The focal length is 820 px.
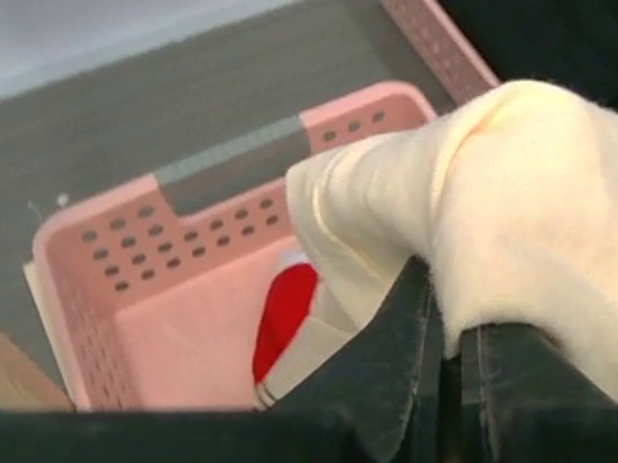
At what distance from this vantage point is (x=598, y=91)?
40.7cm

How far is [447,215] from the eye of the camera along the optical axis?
4.84 inches

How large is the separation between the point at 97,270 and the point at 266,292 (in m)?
0.091

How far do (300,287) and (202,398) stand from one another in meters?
0.084

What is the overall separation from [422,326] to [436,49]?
43.5cm

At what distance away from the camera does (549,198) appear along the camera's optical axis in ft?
0.405

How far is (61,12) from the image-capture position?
60.4 centimetres

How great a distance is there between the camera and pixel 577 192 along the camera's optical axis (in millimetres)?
124

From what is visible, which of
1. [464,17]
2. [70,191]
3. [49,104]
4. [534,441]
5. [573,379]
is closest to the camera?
[534,441]

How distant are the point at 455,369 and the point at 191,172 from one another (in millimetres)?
354

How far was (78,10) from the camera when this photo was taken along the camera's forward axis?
0.606 metres

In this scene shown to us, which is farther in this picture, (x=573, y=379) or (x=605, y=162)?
(x=605, y=162)

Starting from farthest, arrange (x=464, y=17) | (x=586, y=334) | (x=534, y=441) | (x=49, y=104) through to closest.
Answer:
1. (x=49, y=104)
2. (x=464, y=17)
3. (x=586, y=334)
4. (x=534, y=441)

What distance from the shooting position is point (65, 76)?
60.8 centimetres

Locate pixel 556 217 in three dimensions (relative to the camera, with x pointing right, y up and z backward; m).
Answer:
(0.039, 0.002, -0.122)

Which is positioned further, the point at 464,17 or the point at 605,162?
the point at 464,17

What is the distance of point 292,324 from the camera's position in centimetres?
41.2

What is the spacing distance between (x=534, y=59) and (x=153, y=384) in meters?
0.269

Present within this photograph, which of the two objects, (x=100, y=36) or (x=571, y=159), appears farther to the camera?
(x=100, y=36)

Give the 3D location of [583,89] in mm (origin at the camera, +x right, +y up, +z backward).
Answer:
(144, 75, -408)

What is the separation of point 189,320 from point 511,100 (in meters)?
0.369

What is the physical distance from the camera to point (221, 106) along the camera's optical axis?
57.2 centimetres

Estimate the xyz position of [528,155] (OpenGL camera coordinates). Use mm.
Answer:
(35, 12, -126)
